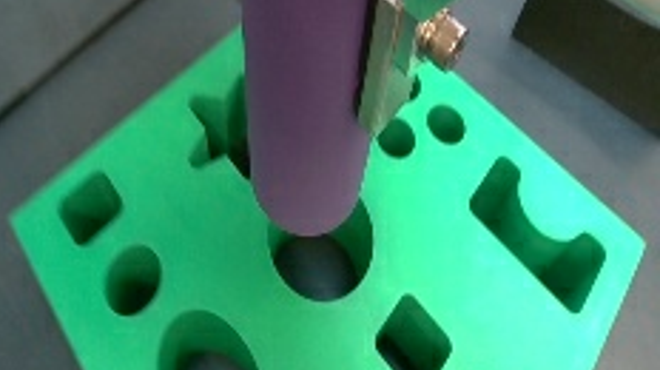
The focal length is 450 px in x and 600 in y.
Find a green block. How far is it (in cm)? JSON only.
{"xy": [485, 303], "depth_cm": 20.6}
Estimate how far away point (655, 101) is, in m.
0.30
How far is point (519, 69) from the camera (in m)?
0.34
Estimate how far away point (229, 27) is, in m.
0.35
